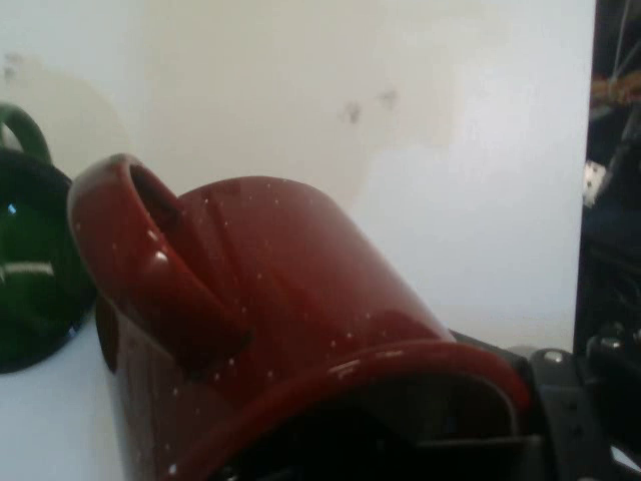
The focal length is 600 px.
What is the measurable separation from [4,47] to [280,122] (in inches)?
5.78

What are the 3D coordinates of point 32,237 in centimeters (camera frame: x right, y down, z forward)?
(-13.9, -0.1, 29.5)

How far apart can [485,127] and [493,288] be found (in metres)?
0.087

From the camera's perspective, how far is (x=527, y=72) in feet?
1.074

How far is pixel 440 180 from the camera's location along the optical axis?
326mm

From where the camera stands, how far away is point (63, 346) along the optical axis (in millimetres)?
310

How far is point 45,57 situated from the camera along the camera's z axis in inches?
12.45

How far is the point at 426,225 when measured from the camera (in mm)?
326

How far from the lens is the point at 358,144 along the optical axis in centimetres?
32.4

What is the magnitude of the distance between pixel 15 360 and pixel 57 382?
0.026m

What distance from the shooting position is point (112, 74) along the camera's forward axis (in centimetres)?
31.8

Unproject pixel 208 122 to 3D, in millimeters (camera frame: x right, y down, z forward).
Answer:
(-59, -62, 320)

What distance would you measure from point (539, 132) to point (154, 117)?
205mm

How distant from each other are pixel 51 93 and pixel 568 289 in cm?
29.2

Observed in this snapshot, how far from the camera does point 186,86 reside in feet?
1.049

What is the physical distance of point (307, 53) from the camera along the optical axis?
0.322 m

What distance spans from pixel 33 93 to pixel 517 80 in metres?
0.254

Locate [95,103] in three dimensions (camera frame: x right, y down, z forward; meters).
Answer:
(-0.117, -0.071, 0.318)
